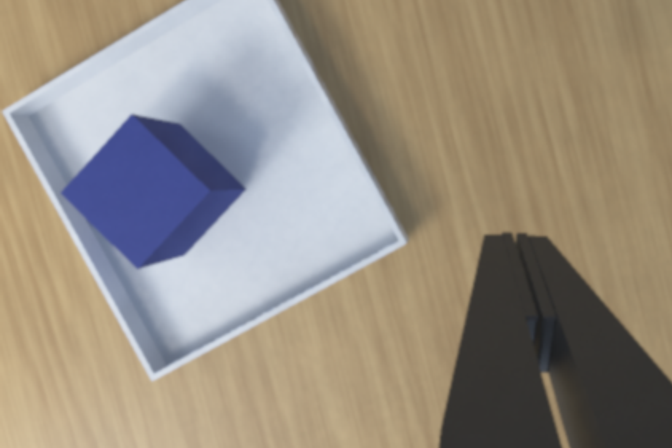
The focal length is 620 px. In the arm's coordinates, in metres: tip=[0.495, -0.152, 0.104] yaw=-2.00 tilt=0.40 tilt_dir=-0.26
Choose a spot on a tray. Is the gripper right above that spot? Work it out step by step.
Tray: at (253, 133)
Spot straight below the gripper: (484, 220)
Error right in the picture ≈ -0.091 m
Error up in the picture ≈ 0.032 m
Picture right, in the arm's axes = (cos(yaw), sin(yaw)) = (cos(-2.00), sin(-2.00)) = (-0.416, -0.909)
Picture up, in the arm's axes = (-sin(yaw), cos(yaw)) = (0.909, -0.416)
Move = error right * picture right + error up * picture up = -0.091 * (-0.416, -0.909) + 0.032 * (0.909, -0.416) = (0.067, 0.069) m
Target = tip + move = (0.495, -0.152) + (0.067, 0.069) = (0.562, -0.083) m
Length of the move = sqrt(0.067^2 + 0.069^2) = 0.096 m
Lined up (within 0.02 m)? 0.096 >= 0.02, so no
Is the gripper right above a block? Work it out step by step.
Block: at (153, 190)
Spot straight below the gripper: (484, 220)
Error right in the picture ≈ -0.112 m
Error up in the picture ≈ 0.009 m
Picture right, in the arm's axes = (cos(yaw), sin(yaw)) = (cos(-2.00), sin(-2.00)) = (-0.416, -0.909)
Picture up, in the arm's axes = (-sin(yaw), cos(yaw)) = (0.909, -0.416)
Move = error right * picture right + error up * picture up = -0.112 * (-0.416, -0.909) + 0.009 * (0.909, -0.416) = (0.055, 0.098) m
Target = tip + move = (0.495, -0.152) + (0.055, 0.098) = (0.550, -0.054) m
Length of the move = sqrt(0.055^2 + 0.098^2) = 0.112 m
Lined up (within 0.02 m)? 0.112 >= 0.02, so no
